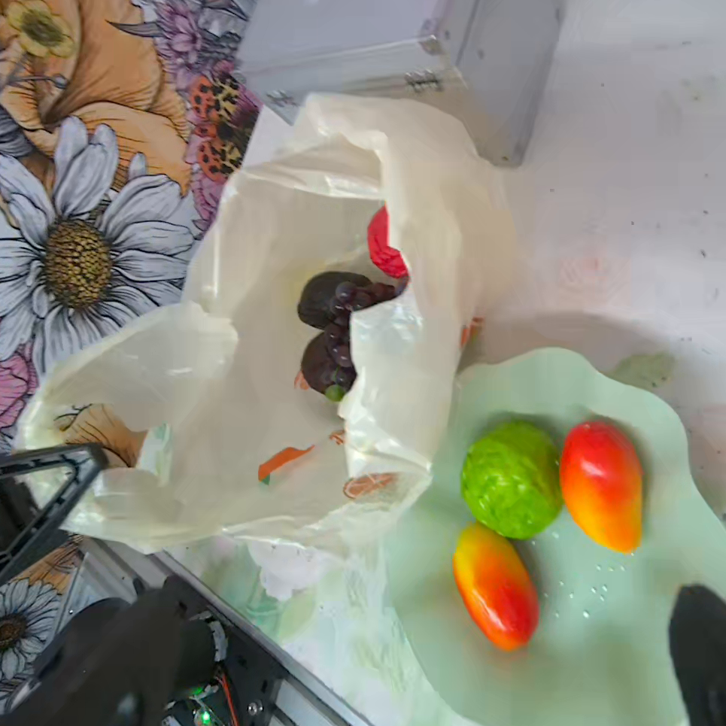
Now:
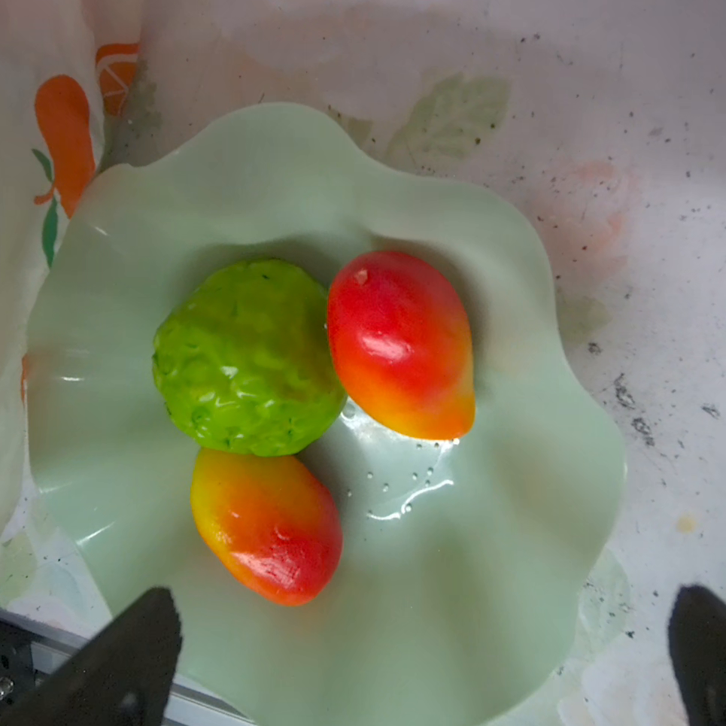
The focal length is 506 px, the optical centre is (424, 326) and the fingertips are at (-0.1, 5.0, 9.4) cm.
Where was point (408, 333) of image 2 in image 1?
[608, 465]
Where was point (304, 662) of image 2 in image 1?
[501, 691]
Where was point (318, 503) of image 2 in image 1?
[527, 582]
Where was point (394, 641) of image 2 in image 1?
[566, 694]
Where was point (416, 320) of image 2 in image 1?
[613, 457]
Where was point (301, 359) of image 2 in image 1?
[543, 472]
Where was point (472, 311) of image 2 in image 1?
[643, 466]
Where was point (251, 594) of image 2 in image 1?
[477, 629]
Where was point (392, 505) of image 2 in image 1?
[574, 610]
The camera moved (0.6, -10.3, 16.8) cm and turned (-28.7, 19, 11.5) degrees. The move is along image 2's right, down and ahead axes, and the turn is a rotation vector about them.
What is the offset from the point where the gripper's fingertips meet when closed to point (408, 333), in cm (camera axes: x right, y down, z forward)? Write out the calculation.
In image 1: (608, 465)
Lens distortion: small, but non-square pixels can throw off triangulation
Depth by eye ≈ 16.0 cm
Right of the camera = (x − centre x) × depth / focal length = (408 − 424) × 16.0 / 506 = -0.5 cm
Down from the camera = (y − centre y) × depth / focal length = (333 − 326) × 16.0 / 506 = 0.2 cm
Offset = (right, down, depth) − fingertips = (-0.5, 0.2, 16.0) − (-0.1, 5.0, 9.4) = (-0.4, -4.8, 6.6) cm
If I closed now, would that point be between the fingertips? no
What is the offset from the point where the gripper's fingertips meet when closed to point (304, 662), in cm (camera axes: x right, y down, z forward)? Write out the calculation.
In image 1: (501, 691)
Lens distortion: small
Corrected for the turn = (501, 691) rotated by (28.7, -19, -11.5) degrees = (366, 385)
Disparity in y = 385 − 662 = -277 px
Pixels from centre = 385 − 326 = 59 px
Depth = (focal length × move down − pixels from centre × move ahead) / disparity = (506 × (-10.3) − 59 × 16.8) / (-277) = (-5211.8 − 991.2) / (-277) = -6203 / (-277) = 22.4 cm
Right of the camera ≈ -5.3 cm
Down from the camera ≈ 13.9 cm
Offset = (right, down, depth) − fingertips = (-5.3, 13.9, 22.4) − (-0.1, 5.0, 9.4) = (-5.2, 8.9, 13.0) cm
If I closed now, would that point be between the fingertips? no
